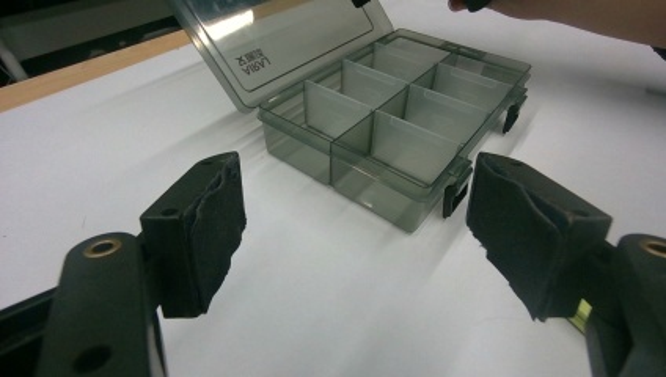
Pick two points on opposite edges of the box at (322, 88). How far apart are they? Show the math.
True size: about 20.8 cm
Edge pixels: (187, 32), (472, 150)
Size in the image = sqrt((472 - 187)^2 + (150 - 32)^2) = 308 px
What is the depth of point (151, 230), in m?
0.07
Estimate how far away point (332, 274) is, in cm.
18.8
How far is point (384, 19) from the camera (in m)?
0.34
